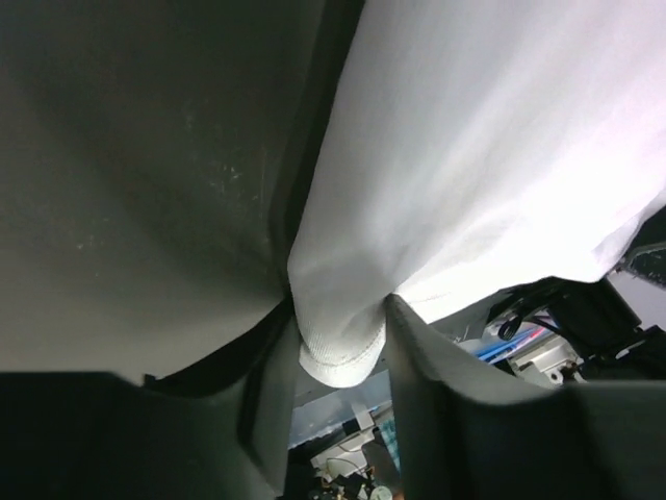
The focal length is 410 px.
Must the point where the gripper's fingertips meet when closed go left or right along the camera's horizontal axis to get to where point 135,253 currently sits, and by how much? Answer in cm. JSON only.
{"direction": "left", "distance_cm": 4.6}

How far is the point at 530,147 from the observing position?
0.408ft

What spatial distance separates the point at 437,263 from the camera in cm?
15.3

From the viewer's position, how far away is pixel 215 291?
0.398ft

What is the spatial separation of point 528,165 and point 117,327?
13.5 centimetres

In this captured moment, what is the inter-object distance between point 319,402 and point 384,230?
0.961 feet

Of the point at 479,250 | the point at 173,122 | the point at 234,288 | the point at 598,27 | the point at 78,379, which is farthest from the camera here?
the point at 479,250

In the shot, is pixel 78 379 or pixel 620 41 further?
pixel 620 41

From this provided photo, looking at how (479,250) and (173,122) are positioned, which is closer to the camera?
(173,122)

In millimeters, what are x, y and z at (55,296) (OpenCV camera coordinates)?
(-64, 10, 90)

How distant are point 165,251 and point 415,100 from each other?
0.065m

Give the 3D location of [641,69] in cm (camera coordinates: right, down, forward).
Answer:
(8.8, -5.3, 11.7)

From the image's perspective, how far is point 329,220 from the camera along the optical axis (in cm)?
10.5

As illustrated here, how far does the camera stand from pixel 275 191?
0.302 feet

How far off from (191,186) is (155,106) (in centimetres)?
2.0

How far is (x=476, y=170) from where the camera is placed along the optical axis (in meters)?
0.119

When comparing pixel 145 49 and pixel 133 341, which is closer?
pixel 145 49

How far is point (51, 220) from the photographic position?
0.235 ft

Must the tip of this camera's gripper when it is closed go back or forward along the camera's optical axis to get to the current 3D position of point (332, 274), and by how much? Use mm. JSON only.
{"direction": "back", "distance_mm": 29}

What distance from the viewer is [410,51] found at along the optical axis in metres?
0.073

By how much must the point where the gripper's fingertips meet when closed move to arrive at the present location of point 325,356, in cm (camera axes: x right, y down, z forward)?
(-0.6, 2.0, 0.1)

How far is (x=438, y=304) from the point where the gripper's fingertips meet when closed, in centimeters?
6.1

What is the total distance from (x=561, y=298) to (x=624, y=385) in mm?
391

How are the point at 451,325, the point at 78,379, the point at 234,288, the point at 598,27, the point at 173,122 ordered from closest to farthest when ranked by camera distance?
the point at 78,379 → the point at 173,122 → the point at 598,27 → the point at 234,288 → the point at 451,325

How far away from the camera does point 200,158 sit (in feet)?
0.244

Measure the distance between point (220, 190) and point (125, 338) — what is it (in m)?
0.067

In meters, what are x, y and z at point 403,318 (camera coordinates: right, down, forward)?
(0.018, 0.019, 0.114)
